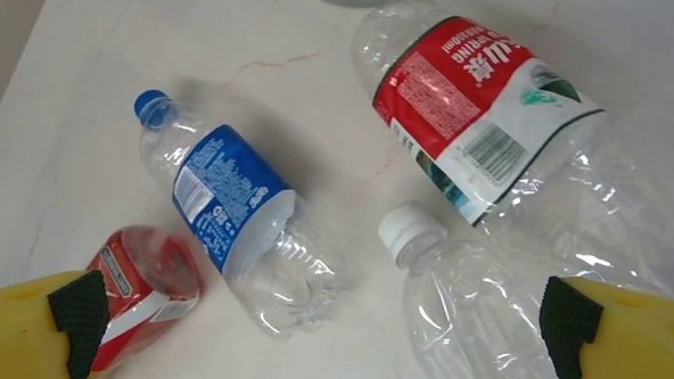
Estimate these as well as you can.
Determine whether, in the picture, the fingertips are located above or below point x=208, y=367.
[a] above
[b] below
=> a
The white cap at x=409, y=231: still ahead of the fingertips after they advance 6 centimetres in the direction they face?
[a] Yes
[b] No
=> a
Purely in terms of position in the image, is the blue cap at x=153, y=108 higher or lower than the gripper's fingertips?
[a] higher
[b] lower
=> a
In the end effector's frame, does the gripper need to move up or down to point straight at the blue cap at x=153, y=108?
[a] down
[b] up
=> a
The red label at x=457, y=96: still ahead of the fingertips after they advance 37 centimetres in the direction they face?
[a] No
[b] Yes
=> a
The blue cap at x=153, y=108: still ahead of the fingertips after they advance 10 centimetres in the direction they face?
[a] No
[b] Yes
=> b
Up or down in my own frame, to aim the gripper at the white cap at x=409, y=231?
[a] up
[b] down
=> b
